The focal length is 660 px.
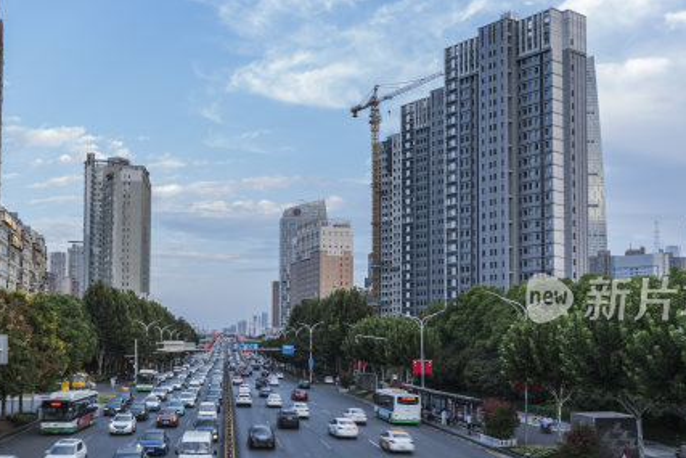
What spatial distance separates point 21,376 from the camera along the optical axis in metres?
43.9

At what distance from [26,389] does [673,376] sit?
139ft

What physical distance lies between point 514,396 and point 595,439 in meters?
34.4

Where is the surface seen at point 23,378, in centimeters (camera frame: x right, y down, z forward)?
(-2306, 1076, 4417)

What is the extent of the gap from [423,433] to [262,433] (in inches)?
736

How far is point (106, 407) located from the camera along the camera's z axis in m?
62.2

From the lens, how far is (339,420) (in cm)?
5019

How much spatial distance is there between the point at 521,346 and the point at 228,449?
2132 centimetres

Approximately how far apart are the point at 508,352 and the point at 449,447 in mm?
7976

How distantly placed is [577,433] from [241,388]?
143 feet

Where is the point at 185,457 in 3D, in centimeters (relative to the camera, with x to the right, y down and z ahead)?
(-770, 1123, 3083)

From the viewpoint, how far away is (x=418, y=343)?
78090 millimetres

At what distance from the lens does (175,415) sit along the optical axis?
168 feet

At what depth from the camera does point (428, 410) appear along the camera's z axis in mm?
66161

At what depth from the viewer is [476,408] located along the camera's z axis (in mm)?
63357

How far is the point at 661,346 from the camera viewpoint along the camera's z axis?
1268 inches

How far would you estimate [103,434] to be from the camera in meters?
48.3

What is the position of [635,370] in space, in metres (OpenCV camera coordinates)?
(13.63, 6.87, 33.39)
